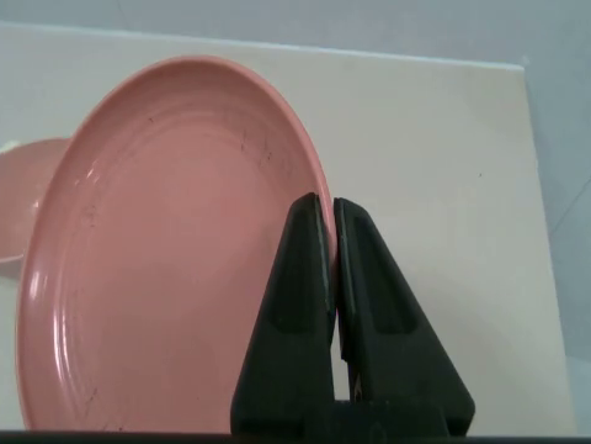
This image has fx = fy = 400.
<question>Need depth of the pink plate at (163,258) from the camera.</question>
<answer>16.9 cm.</answer>
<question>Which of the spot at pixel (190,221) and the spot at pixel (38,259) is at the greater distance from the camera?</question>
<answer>The spot at pixel (38,259).</answer>
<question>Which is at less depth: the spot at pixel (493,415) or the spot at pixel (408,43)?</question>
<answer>The spot at pixel (493,415).</answer>
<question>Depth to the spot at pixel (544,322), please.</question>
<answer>34.6 cm.</answer>
